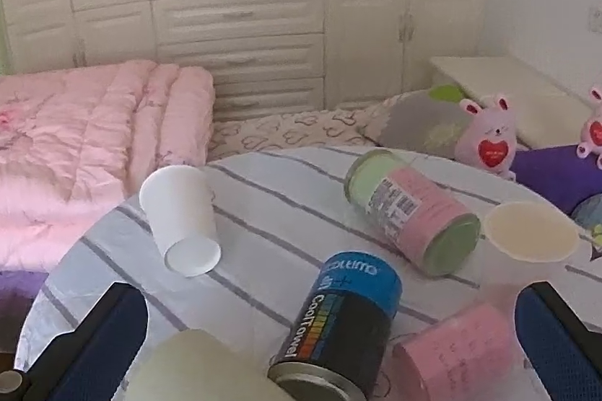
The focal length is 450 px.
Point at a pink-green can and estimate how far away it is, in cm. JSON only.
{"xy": [414, 210], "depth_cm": 36.8}
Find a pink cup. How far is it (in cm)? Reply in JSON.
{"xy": [457, 358], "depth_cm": 23.9}
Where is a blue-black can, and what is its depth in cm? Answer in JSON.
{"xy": [349, 333], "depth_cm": 25.2}
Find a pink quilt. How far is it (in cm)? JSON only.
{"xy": [50, 160], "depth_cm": 88.1}
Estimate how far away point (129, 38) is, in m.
1.851
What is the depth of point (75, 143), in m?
0.963
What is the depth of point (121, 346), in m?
0.089
